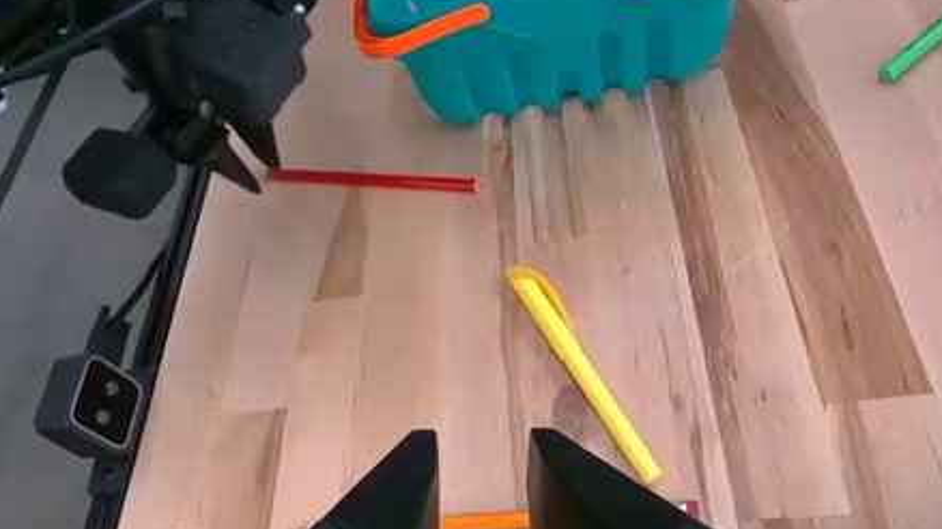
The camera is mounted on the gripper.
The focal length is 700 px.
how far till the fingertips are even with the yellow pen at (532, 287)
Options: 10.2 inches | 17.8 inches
10.2 inches
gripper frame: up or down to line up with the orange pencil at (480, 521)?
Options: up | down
down
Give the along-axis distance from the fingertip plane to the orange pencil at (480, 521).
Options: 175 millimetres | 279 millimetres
175 millimetres
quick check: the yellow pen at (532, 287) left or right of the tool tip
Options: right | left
right
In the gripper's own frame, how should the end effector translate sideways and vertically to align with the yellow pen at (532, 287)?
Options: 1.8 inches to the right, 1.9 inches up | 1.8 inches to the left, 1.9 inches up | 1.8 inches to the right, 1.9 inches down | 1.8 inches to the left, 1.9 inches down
1.8 inches to the right, 1.9 inches down
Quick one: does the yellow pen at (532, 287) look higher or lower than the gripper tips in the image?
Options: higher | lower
higher
